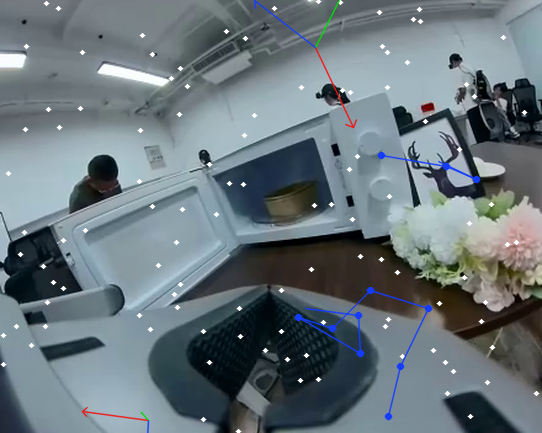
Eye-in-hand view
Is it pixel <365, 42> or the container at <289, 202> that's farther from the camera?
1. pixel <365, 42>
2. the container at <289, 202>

1.

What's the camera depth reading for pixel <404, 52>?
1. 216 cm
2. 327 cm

1.

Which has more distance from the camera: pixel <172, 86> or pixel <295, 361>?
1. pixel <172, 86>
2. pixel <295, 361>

1.

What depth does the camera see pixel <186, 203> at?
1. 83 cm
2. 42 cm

2.

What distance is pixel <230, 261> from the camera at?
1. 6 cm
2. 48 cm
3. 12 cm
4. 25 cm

2.

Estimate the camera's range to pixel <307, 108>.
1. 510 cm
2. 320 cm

2.

